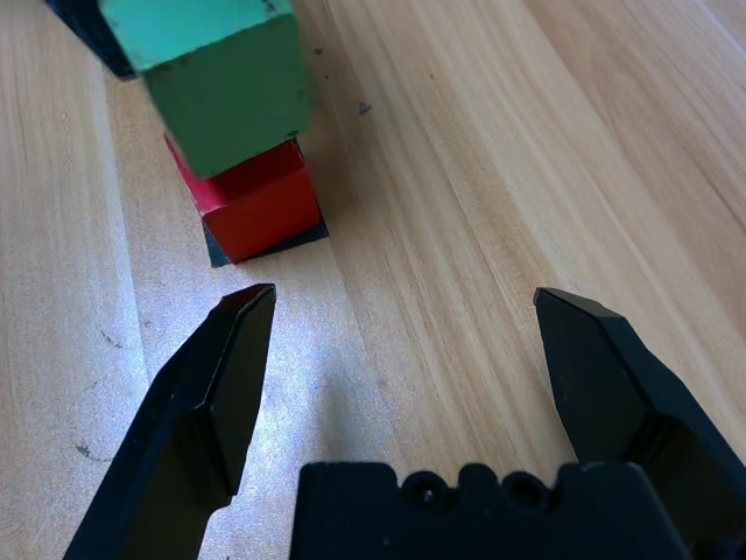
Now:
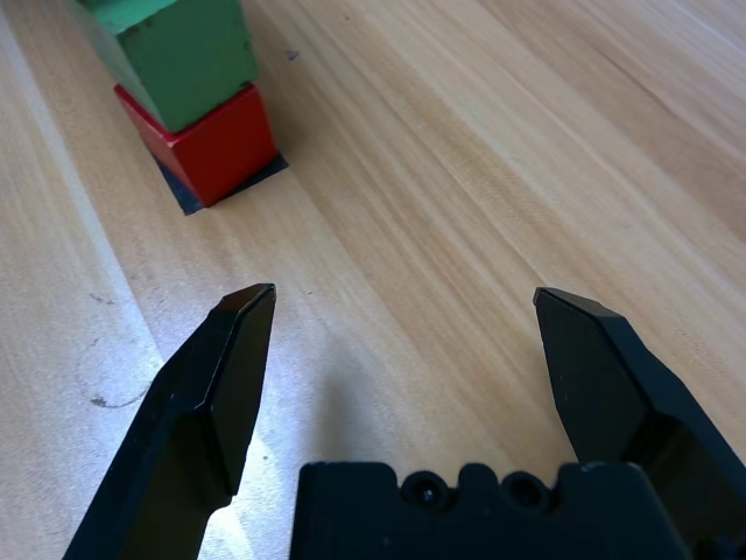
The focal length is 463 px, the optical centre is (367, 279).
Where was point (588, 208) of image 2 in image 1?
hidden
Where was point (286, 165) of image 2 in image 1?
[326, 233]
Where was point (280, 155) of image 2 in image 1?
[322, 221]
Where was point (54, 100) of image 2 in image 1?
[117, 111]
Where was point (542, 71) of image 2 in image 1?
[631, 182]
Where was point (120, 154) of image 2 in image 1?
[165, 184]
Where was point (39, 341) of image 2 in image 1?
[43, 369]
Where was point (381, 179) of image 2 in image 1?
[422, 273]
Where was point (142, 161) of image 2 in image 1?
[185, 196]
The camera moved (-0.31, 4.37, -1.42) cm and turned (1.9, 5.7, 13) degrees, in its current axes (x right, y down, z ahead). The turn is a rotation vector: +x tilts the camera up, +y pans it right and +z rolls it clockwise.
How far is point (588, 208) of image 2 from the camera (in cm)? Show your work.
In image 1: hidden, so can't triangulate
Depth: about 19.1 cm
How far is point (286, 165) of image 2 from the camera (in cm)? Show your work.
In image 1: (326, 233)
Lens distortion: small
Without the rotation = (326, 233) rotated by (-1.9, -5.7, -13) degrees = (272, 264)
Parallax in y = 264 - 165 = 99 px
Pixels from centre = 264 - 279 = -15 px
Depth = (focal length * move down - pixels from centre * move ahead) / parallax = (463 * 4.37 - (-15) * (-1.42)) / 99 = (2023.31 - 21.3) / 99 = 2002.01 / 99 = 20.2 cm
